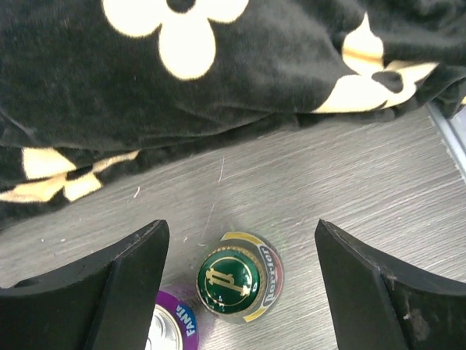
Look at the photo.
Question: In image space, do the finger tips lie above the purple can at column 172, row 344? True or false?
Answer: True.

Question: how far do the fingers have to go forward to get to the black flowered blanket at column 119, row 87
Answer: 5.0 in.

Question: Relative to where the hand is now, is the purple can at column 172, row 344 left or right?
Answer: Left.

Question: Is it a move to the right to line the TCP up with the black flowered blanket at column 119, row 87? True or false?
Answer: False.

